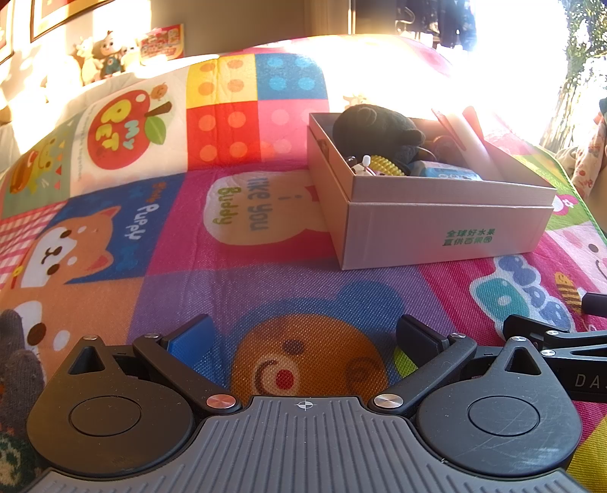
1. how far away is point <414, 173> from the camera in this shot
Somewhere near 24.6 centimetres.
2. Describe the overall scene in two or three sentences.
A dark robotic gripper is in the foreground, facing a surface covered by a bright patchwork cloth printed with cartoon animals and fruit. An open box filled with assorted items, including a dark plush-looking object, rests on the cloth. Strong light comes in from the back, and a few toys sit in the upper left.
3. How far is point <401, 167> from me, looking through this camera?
The camera is 25.4 centimetres from point <401, 167>.
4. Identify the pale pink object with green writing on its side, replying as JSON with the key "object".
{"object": "open cardboard box"}
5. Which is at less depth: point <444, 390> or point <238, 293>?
Point <444, 390>.
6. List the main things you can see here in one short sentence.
There is a colourful cartoon-patterned cloth, an open box holding small items, a dark gripper, and some toys in the background.
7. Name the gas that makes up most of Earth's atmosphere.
Nitrogen
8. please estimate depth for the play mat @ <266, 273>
I'd say 19.2 centimetres.
